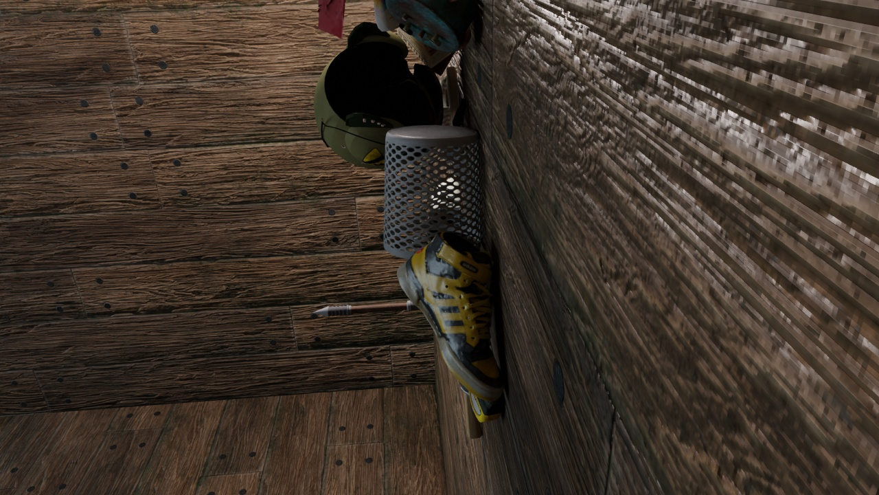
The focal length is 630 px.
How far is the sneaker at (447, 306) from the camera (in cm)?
86.2
